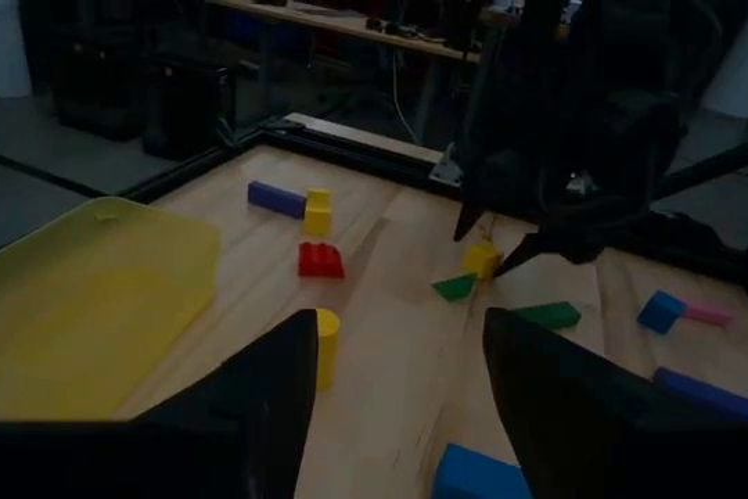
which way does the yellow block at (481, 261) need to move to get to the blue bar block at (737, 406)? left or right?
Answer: right
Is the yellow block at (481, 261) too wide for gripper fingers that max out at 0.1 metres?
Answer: no
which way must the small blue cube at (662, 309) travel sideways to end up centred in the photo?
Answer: left
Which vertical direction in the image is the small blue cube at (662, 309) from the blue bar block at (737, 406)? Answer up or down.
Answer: up
